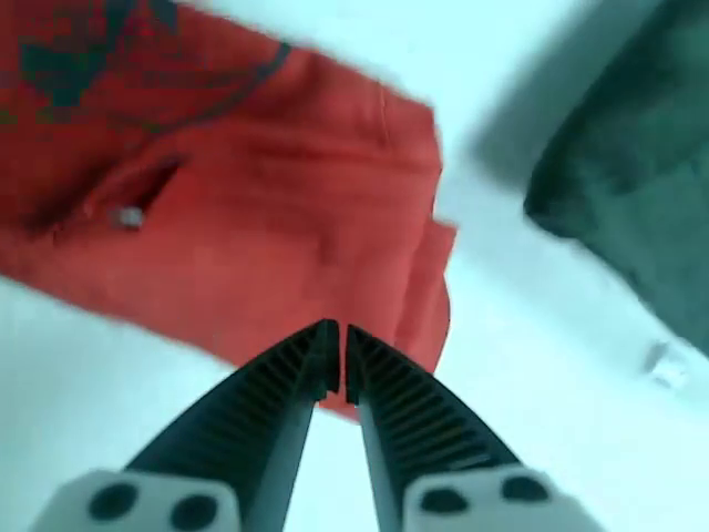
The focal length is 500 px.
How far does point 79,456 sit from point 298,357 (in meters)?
0.138

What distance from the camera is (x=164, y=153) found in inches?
7.12

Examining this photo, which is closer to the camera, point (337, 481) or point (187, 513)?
point (187, 513)

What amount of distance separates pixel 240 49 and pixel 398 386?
0.446 ft

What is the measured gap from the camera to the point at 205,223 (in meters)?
0.182

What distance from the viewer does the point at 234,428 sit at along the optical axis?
0.093 meters

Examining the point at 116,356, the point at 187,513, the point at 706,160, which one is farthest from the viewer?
the point at 116,356

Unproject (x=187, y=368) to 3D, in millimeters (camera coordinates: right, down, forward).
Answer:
(-63, 43, 199)

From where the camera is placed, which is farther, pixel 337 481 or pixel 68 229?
pixel 337 481

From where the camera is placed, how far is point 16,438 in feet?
0.650

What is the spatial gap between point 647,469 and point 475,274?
0.396 ft

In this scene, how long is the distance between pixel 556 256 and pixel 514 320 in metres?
0.031

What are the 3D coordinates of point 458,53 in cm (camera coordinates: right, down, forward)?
(4.2, -7.8, 19.2)

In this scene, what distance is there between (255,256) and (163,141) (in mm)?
53

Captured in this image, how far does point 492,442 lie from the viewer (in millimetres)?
89

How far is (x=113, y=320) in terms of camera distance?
0.194 m

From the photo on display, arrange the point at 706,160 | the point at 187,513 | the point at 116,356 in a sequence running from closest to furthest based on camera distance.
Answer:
1. the point at 187,513
2. the point at 706,160
3. the point at 116,356

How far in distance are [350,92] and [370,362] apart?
10.3 cm

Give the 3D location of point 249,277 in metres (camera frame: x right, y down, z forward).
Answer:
(-0.037, 0.007, 0.187)

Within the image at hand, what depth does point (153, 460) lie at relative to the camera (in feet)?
0.274

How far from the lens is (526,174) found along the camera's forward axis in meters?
0.200

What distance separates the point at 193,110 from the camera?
0.603 ft
